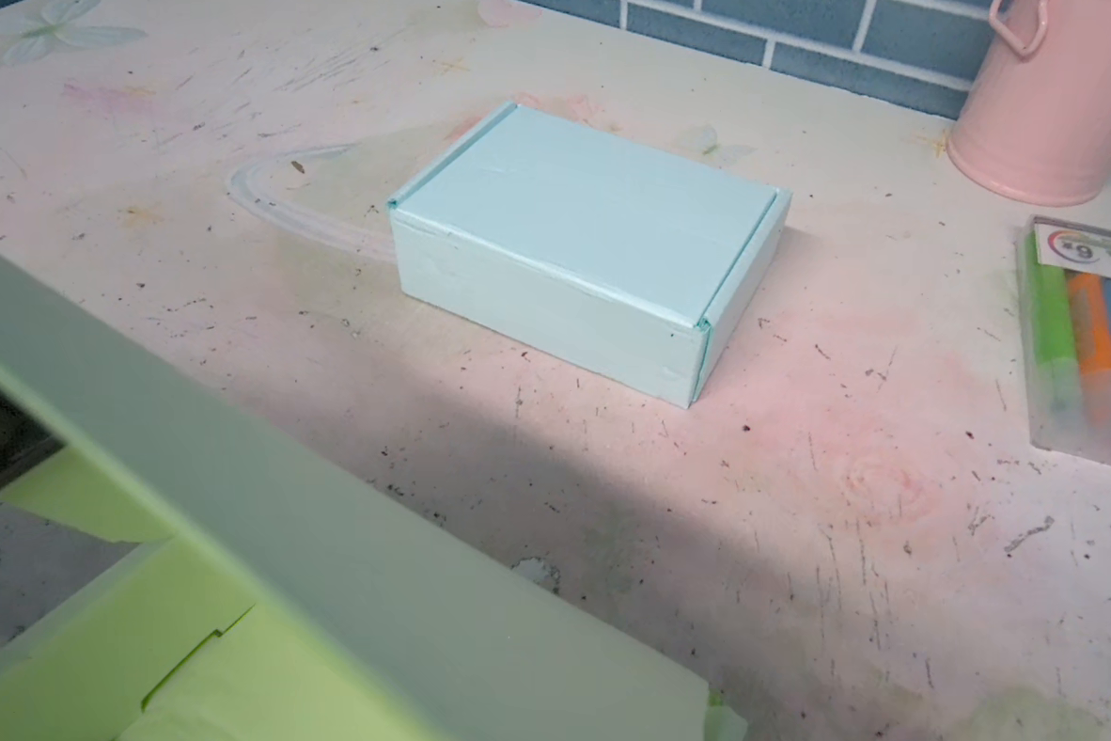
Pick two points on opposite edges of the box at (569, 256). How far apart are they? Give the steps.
True size ≈ 11.1 cm
Edge pixels: (536, 347), (614, 136)
Size in pixels = √((614 - 536)² + (347 - 136)²) = 225 px
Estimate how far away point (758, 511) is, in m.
0.246
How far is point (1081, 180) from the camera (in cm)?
36.5
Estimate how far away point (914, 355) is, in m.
0.300
